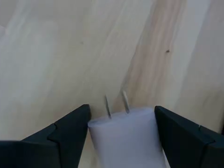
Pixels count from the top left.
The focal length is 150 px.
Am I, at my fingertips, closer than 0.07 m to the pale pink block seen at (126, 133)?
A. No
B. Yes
B. Yes
